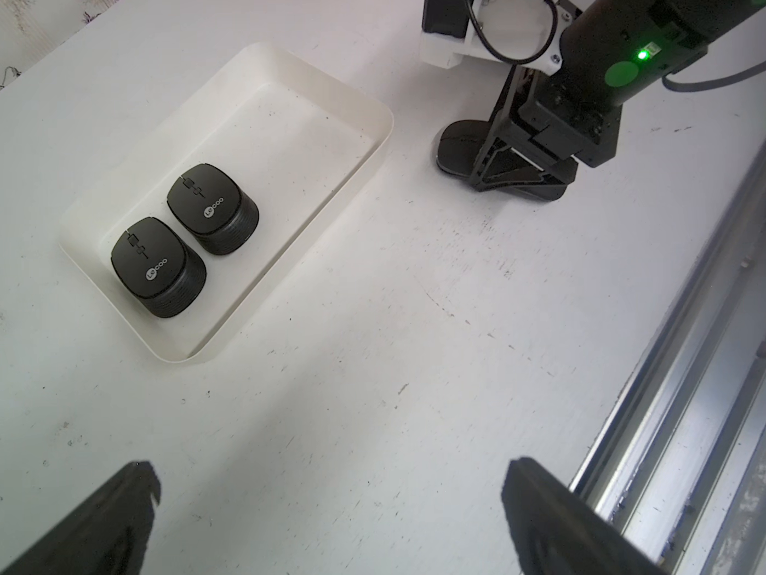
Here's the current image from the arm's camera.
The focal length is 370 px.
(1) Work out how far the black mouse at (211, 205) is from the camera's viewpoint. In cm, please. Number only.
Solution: 32.0
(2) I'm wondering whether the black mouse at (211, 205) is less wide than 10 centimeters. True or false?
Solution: true
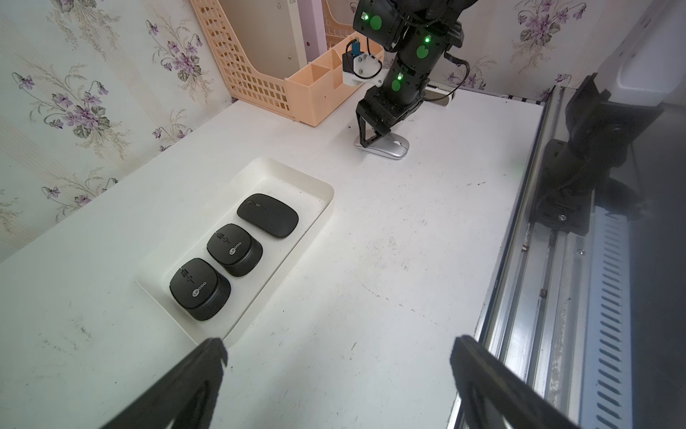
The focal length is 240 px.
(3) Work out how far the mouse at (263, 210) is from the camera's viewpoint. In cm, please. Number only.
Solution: 40.1
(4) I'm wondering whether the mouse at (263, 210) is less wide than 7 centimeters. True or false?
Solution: true
